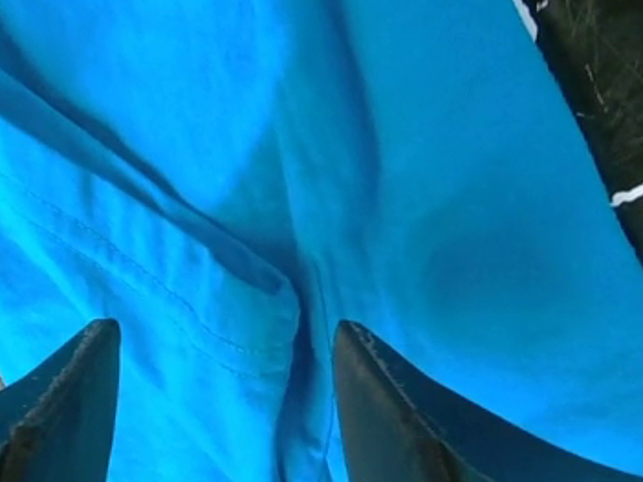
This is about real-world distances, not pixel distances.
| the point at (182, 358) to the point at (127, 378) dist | 0.034 m. |
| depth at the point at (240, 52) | 0.162 m. |
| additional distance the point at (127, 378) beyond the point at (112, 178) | 0.027 m. |
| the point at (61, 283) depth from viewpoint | 0.182 m. |
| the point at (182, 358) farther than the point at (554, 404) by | 0.024 m. |
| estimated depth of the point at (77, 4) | 0.175 m. |
